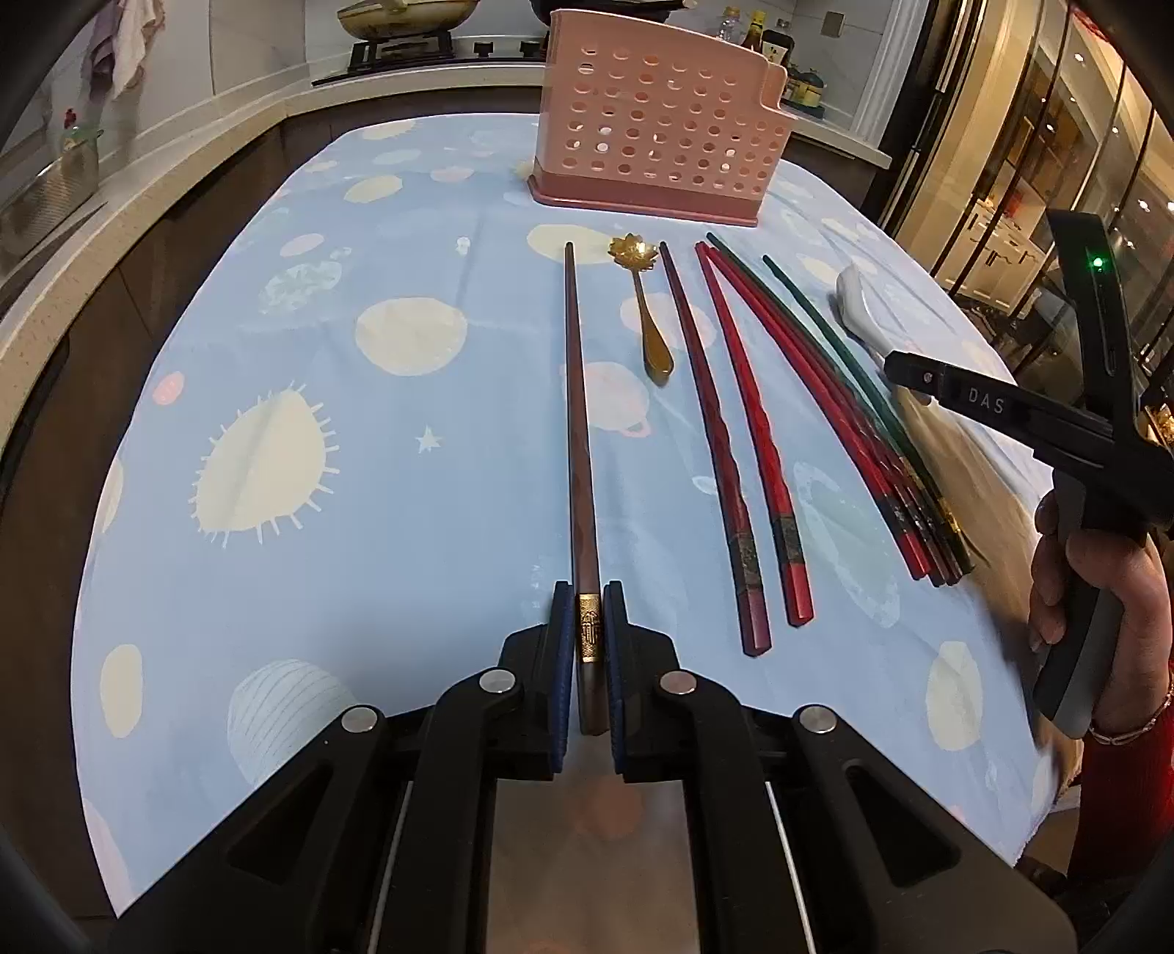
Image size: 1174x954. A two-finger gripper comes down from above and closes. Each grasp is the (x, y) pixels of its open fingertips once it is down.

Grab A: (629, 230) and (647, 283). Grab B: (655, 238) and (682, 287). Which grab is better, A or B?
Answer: A

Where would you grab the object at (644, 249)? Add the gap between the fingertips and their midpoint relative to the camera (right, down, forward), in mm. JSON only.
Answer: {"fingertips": [[626, 232], [640, 278]], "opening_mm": 57, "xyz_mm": [26, -128, 237]}

